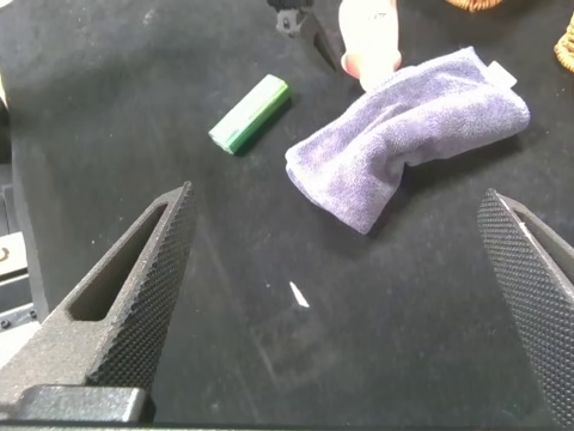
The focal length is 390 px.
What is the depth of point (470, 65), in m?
0.29
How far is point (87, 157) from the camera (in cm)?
40.1
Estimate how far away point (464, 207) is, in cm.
27.5
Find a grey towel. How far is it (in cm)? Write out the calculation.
Position in the image: (439, 111)
Endpoints: (311, 199), (492, 80)
Size in pixels = √((492 - 311)² + (199 - 80)²) = 217 px
Actual size ≈ 16.0 cm
Distance from the camera = focal length · actual size / size in pixels = 390 · 16.0 / 217 = 28.8 cm
